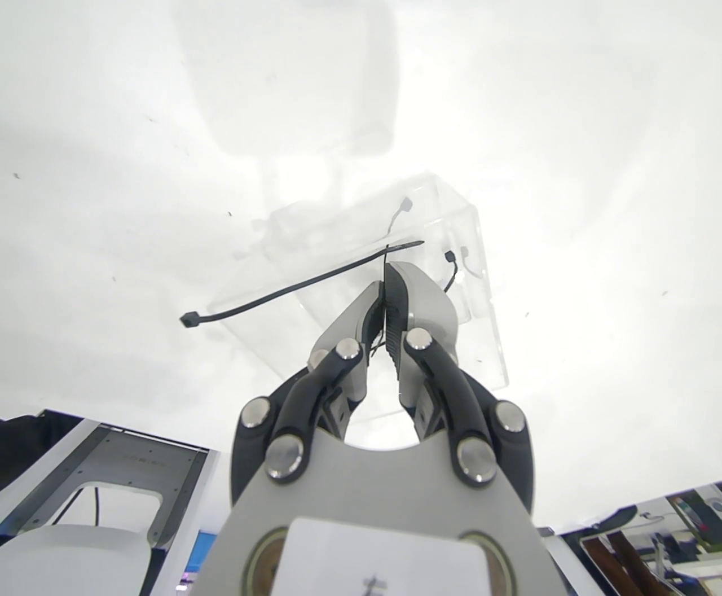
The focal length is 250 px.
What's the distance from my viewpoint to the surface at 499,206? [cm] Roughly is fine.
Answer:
11cm.
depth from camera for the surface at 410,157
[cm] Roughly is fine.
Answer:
10cm.
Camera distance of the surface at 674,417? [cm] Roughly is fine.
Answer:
23cm.
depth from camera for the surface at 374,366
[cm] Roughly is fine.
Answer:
17cm.
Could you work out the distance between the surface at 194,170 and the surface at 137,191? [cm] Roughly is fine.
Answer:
3cm.
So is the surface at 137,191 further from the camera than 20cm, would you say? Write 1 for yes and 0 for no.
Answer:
0
